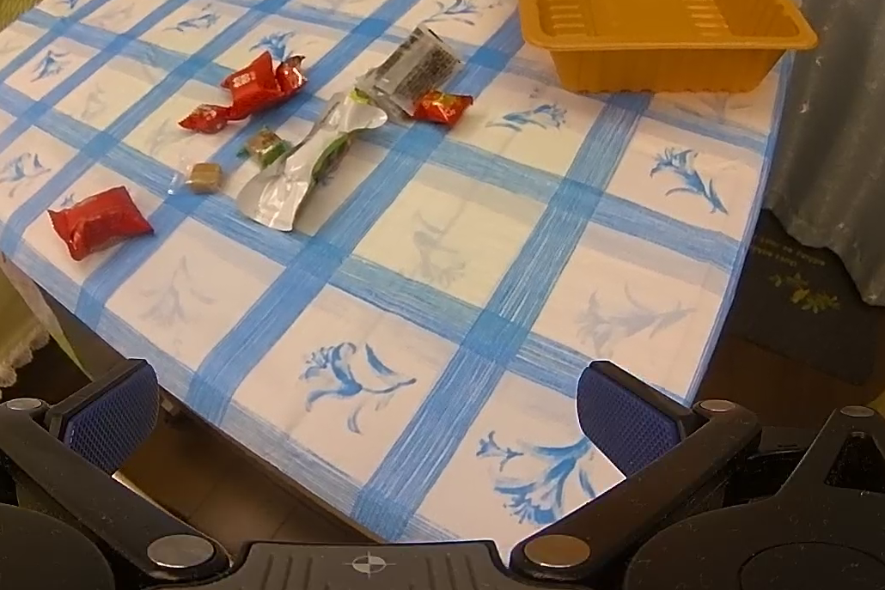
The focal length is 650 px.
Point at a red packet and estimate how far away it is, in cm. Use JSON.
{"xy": [109, 216], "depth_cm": 41.0}
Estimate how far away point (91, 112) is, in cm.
54.0
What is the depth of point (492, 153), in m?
0.428
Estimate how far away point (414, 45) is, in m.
0.476
